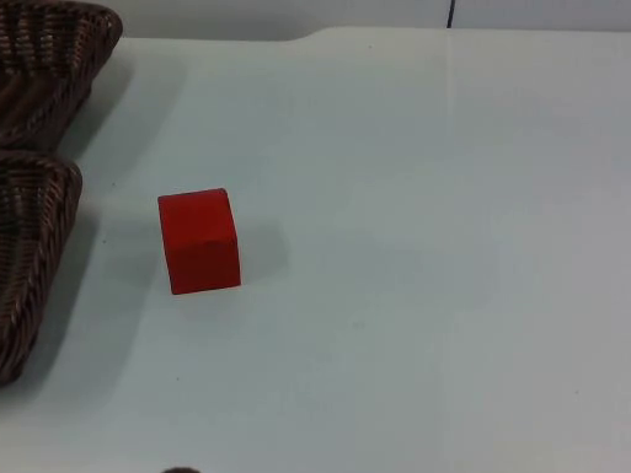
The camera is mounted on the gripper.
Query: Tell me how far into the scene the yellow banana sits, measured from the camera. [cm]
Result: not in the image
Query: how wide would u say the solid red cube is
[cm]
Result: 4.8
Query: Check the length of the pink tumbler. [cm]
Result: no pink tumbler visible
